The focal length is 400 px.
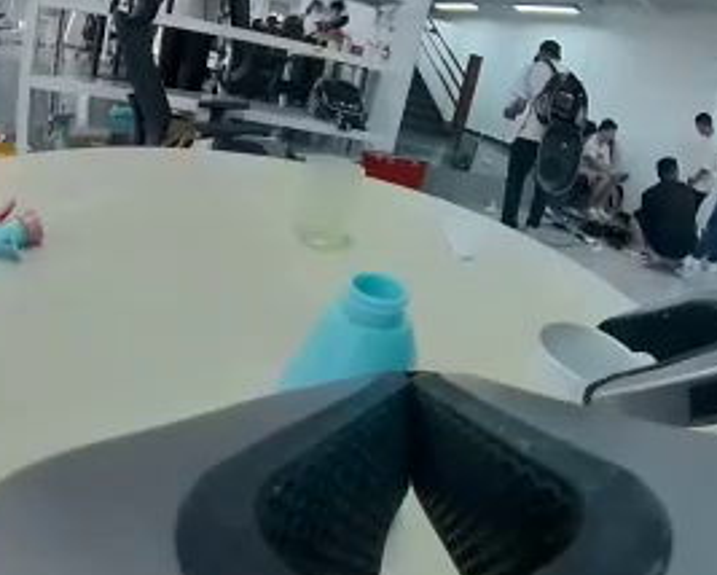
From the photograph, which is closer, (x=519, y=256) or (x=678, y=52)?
(x=519, y=256)

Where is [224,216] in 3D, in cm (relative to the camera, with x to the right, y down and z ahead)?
(-18.0, -9.0, 52.7)

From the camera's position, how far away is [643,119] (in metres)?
3.852

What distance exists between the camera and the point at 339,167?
1.574 ft

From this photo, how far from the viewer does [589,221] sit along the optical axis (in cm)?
386.2

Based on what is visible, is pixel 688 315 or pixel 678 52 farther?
pixel 678 52

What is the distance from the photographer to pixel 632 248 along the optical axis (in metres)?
3.423

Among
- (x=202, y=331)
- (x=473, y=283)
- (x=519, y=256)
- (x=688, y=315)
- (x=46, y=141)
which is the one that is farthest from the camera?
(x=46, y=141)

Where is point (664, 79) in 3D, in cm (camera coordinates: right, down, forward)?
(358.3, -225.3, 350.2)

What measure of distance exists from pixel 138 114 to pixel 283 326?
1.424 m

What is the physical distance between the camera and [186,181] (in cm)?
60.1

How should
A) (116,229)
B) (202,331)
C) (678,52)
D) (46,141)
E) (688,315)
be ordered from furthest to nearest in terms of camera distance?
1. (678,52)
2. (46,141)
3. (116,229)
4. (202,331)
5. (688,315)

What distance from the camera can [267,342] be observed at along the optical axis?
1.120 ft

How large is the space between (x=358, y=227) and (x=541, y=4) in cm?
548.3

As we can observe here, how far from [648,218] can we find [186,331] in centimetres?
374.2

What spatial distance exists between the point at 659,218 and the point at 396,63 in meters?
2.549

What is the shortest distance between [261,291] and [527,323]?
29.1cm

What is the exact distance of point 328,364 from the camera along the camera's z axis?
0.560 feet

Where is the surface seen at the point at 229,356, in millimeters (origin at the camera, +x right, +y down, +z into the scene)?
(-99, 55, 318)

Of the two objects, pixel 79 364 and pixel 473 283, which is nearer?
pixel 79 364

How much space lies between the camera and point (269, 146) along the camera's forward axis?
1985mm

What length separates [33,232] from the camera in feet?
1.125

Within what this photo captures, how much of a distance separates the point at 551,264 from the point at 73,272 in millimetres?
637
